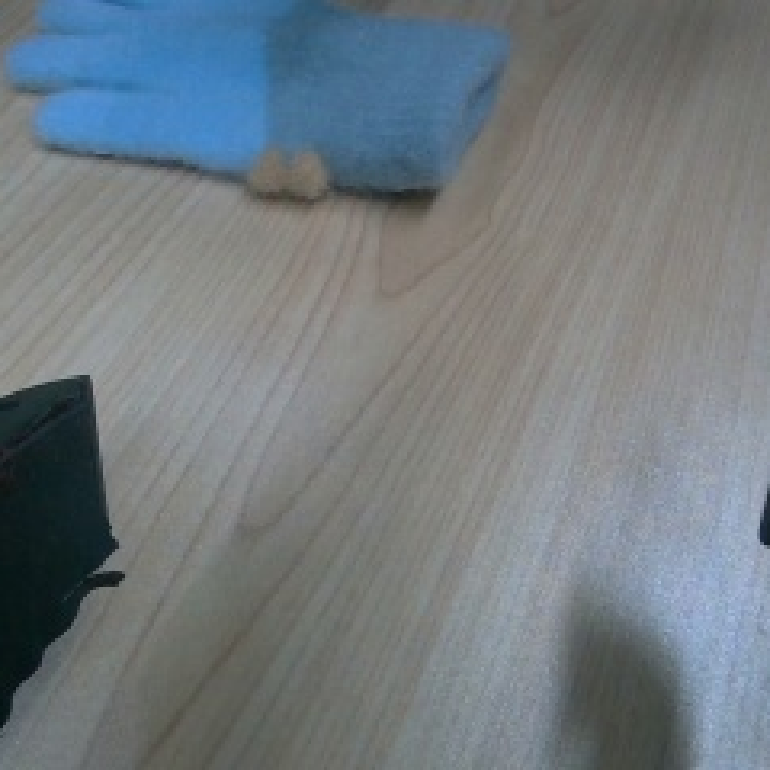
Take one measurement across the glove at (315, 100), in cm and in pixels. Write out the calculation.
Actual size ≈ 12.7 cm
Endpoints: (7, 56), (484, 124)
Size in pixels = sqrt((484 - 7)^2 + (124 - 56)^2) = 482 px
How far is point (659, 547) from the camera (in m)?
0.12
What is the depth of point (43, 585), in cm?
7.2
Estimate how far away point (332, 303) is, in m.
0.15
